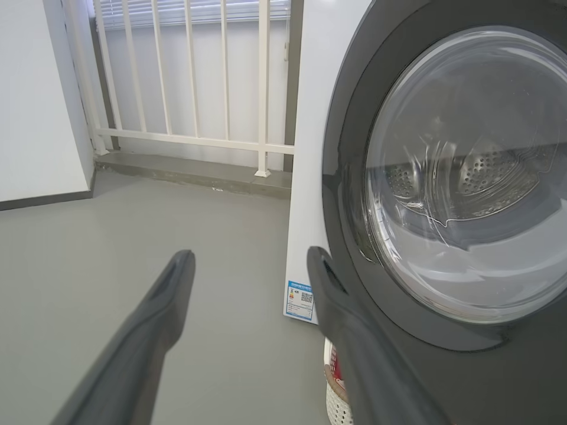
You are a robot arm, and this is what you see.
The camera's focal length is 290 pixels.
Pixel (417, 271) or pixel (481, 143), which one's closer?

pixel (481, 143)

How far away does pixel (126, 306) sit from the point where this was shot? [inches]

about 29.7 inches

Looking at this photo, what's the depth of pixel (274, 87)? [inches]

about 48.1 inches

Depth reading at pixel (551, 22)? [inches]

about 13.5 inches

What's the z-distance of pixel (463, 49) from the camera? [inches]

about 16.3 inches

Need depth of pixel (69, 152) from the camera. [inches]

about 47.6 inches

